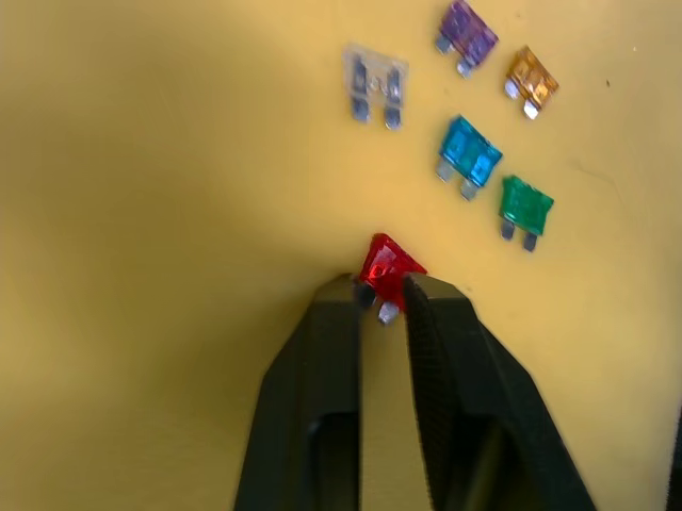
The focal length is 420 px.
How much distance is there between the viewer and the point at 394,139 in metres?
0.111

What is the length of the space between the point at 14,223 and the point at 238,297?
4.1 centimetres

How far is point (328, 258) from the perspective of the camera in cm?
9.8

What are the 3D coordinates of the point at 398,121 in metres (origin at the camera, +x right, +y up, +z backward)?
(0.015, 0.035, -0.110)

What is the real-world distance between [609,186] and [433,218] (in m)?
0.091

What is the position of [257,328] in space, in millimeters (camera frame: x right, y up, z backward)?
(-18, -16, -88)

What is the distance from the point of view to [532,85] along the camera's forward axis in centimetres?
13.8

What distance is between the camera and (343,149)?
0.103 m

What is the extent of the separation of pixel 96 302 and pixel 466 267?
0.296ft

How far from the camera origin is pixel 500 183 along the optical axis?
0.128m

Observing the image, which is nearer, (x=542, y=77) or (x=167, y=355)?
(x=167, y=355)

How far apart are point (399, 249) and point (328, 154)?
29 millimetres

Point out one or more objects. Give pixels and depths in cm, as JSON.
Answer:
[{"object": "red fuse", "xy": [389, 267], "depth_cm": 10.3}]

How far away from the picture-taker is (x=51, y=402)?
72mm

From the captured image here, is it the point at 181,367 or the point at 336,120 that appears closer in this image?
the point at 181,367

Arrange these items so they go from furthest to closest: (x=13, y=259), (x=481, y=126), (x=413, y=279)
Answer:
(x=481, y=126) → (x=413, y=279) → (x=13, y=259)

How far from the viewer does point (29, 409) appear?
7.1 cm

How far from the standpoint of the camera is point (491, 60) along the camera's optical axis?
0.135 m
